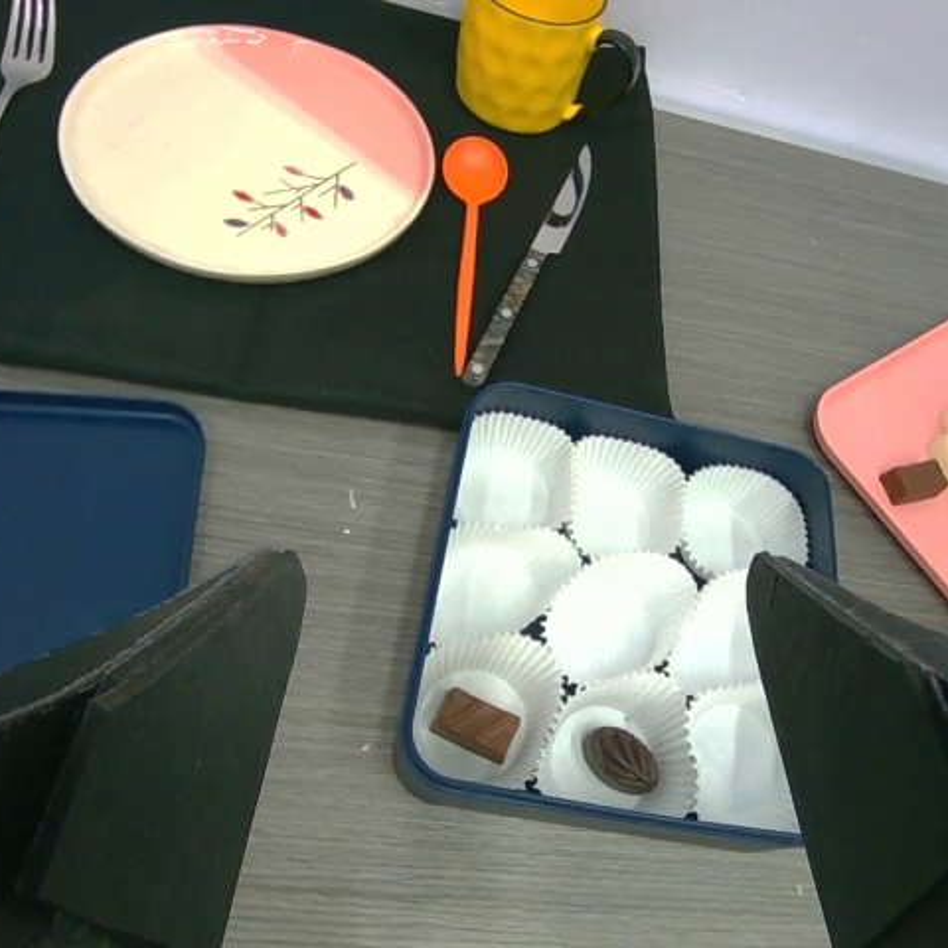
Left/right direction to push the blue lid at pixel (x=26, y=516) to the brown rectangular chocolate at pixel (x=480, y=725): right.
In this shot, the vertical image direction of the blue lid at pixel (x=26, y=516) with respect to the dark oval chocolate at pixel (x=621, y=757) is up.
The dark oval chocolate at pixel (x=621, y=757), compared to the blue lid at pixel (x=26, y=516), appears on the right side in the image.
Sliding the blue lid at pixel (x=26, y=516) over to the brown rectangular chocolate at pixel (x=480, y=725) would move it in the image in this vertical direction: down.
